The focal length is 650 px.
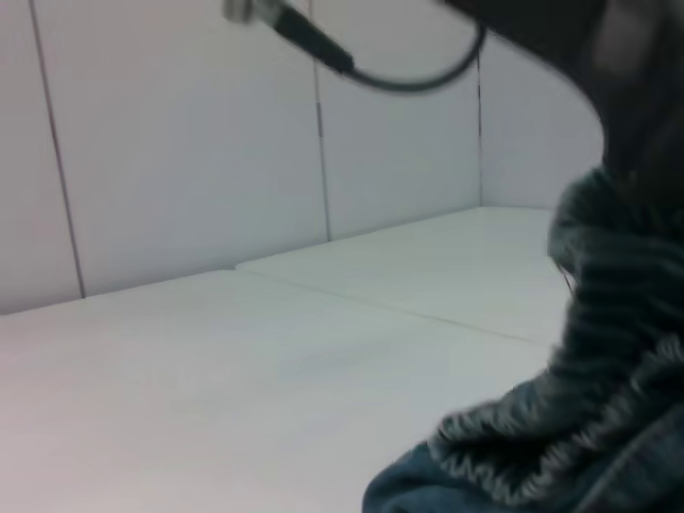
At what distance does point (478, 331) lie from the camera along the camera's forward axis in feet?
1.868

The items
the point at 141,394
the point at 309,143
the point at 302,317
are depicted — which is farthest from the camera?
the point at 309,143

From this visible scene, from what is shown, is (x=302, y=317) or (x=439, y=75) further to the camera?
(x=439, y=75)

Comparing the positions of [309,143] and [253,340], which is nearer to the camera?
[253,340]

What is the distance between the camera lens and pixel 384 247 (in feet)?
3.169

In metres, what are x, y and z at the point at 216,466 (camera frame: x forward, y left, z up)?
(0.370, 0.075, -0.119)

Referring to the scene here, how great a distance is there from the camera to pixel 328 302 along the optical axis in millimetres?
691

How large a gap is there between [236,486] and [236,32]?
651 millimetres

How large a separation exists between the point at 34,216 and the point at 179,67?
246mm

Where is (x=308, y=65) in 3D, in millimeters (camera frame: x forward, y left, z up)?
(924, 58, 274)

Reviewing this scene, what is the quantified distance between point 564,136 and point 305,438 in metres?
0.885

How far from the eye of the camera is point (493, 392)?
0.441 meters

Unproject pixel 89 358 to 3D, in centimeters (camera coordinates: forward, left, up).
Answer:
(57.0, 22.7, -8.8)

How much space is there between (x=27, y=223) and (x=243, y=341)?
0.323 m

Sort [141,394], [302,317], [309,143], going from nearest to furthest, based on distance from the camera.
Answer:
[141,394] → [302,317] → [309,143]

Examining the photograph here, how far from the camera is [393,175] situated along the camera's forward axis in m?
1.088

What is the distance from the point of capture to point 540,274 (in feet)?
2.468

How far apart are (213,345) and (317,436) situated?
209 millimetres

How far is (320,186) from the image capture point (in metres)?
0.985

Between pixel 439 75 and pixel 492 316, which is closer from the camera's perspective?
pixel 492 316

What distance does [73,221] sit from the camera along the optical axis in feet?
2.499

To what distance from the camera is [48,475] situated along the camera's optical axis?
1.231ft

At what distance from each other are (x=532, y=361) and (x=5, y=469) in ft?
1.186
